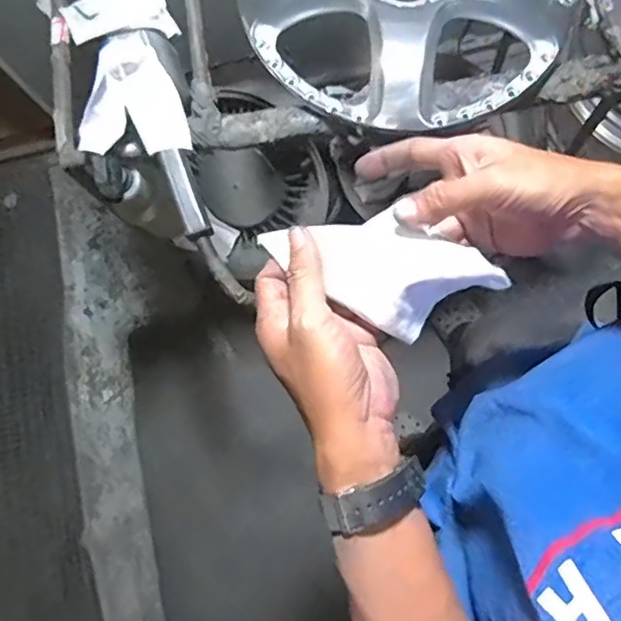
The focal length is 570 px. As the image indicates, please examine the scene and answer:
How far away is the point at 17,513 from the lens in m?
1.327

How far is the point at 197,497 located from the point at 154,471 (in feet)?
0.368

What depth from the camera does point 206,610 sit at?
1290 millimetres

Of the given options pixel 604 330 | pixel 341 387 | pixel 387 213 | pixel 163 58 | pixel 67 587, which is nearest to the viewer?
pixel 341 387

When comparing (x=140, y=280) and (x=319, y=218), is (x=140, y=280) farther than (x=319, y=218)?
Yes

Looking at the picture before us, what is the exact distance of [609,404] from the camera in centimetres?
34.3

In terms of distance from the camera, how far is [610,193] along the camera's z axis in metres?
0.355

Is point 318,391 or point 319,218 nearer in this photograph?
point 318,391

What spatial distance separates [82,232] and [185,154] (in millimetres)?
841

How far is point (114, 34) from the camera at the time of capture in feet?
2.166

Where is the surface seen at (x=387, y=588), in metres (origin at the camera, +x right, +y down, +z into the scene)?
(0.046, 0.161, 0.346)

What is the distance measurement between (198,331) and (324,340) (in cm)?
109.7

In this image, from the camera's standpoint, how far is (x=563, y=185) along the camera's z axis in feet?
1.172

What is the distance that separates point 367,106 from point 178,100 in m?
0.223

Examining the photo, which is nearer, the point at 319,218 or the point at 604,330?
the point at 604,330

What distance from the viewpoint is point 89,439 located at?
1346 mm

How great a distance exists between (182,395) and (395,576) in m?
1.105

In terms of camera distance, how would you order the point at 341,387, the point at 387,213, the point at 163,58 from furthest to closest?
1. the point at 163,58
2. the point at 387,213
3. the point at 341,387

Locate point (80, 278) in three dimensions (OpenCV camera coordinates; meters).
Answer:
(-0.540, -0.082, 1.411)

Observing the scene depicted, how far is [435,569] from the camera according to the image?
13.88 inches

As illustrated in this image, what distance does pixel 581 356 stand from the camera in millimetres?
421

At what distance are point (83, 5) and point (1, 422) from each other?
1.027 metres

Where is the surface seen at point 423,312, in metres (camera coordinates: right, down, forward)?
(0.082, 0.000, 0.404)
